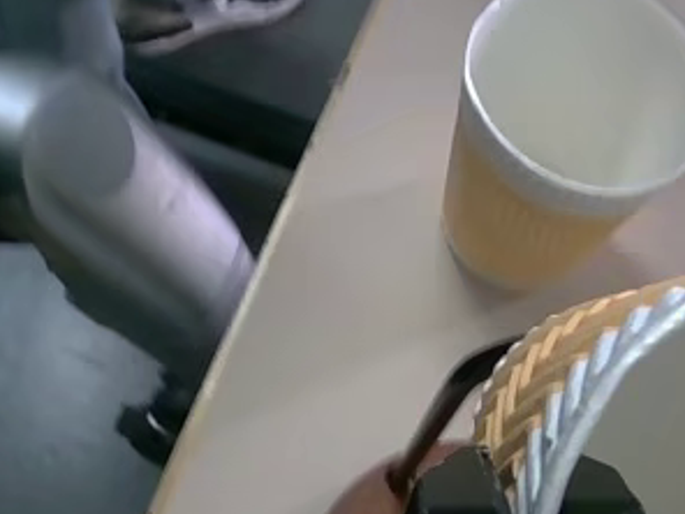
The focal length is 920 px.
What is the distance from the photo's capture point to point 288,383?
308 millimetres

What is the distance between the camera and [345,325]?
32.0 centimetres

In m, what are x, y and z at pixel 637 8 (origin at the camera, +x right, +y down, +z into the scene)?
(0.091, -0.076, 0.287)

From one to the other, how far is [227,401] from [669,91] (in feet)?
0.570

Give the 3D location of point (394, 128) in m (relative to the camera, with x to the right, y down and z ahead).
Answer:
(0.020, -0.048, 0.356)

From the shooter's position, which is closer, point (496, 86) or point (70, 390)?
point (496, 86)

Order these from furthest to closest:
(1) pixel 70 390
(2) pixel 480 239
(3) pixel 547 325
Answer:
(1) pixel 70 390
(2) pixel 480 239
(3) pixel 547 325

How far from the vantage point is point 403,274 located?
1.084 feet

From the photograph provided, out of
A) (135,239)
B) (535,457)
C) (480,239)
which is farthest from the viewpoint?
(135,239)

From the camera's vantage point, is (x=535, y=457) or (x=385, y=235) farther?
(x=385, y=235)

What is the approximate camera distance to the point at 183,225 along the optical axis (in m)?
0.519

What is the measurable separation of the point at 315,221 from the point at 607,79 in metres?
0.111

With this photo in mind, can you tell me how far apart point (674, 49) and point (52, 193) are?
0.965 feet

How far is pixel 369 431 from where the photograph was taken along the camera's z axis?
30.4cm

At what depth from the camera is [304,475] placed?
29.5cm

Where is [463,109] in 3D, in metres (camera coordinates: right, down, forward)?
(0.035, -0.042, 0.270)

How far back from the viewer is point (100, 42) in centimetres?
96.6

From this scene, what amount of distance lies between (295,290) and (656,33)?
0.473 feet

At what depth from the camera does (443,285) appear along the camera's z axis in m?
0.330

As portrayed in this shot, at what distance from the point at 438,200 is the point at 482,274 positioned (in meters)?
0.035

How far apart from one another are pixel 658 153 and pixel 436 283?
0.088 metres

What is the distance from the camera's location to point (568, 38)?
0.301 m
